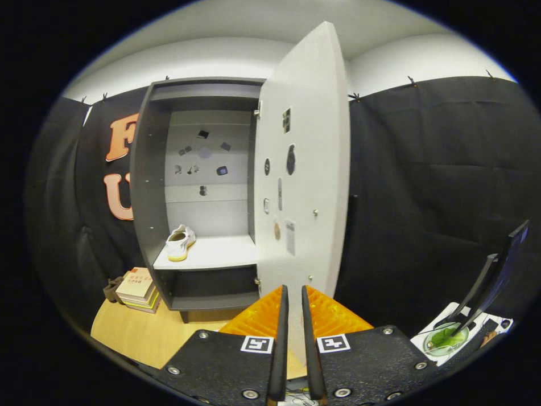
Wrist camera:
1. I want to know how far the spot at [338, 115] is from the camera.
14.3 centimetres
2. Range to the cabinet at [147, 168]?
45.1 centimetres
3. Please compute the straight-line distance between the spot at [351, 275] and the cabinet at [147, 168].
124.2 centimetres
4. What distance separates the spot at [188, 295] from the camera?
53.2 centimetres
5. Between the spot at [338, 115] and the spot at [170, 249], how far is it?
54.6 centimetres
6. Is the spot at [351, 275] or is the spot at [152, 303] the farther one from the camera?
the spot at [351, 275]
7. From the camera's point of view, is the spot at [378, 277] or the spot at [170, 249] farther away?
the spot at [378, 277]
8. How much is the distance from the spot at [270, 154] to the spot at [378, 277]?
101.2 centimetres
